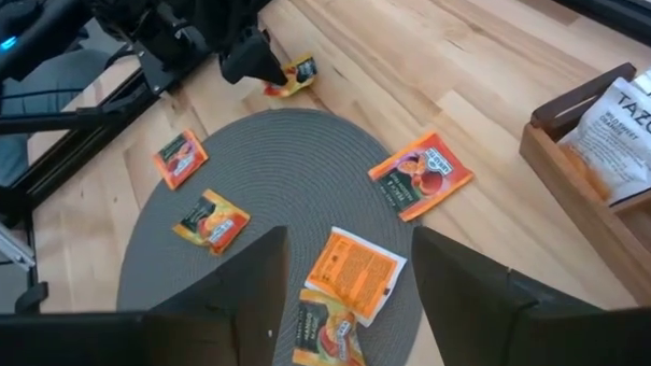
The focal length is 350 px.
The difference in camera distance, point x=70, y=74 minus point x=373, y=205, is 36 centimeters.
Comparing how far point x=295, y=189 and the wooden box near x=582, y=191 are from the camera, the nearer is the wooden box near x=582, y=191.
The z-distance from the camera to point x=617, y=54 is 31 centimeters.
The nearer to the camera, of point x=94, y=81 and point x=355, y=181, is point x=355, y=181.
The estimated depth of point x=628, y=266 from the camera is 23 centimeters.
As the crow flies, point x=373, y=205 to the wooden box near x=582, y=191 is 17 centimeters.
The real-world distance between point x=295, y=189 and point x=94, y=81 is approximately 52 centimeters.
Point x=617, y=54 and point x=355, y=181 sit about 26 centimeters from each other.
